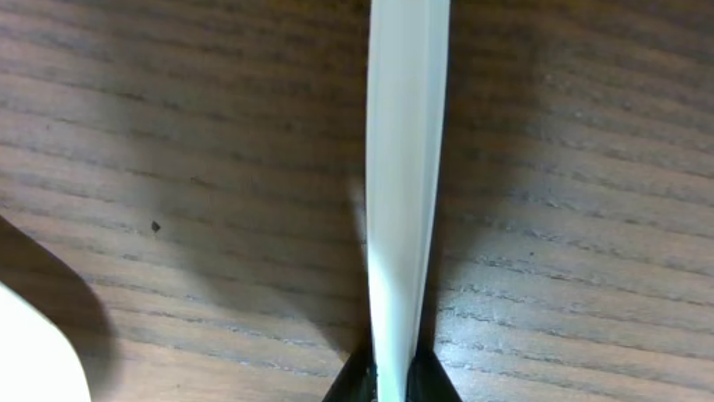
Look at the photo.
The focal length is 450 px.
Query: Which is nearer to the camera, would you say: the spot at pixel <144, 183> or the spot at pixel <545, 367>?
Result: the spot at pixel <144, 183>
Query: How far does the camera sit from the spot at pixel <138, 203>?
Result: 74 millimeters
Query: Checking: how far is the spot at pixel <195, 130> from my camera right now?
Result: 67 millimeters
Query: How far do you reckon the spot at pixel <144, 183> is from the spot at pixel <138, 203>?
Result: 4 millimeters
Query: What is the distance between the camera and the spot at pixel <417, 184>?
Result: 69 millimeters
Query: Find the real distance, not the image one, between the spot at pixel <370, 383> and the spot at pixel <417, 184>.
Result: 35 millimeters
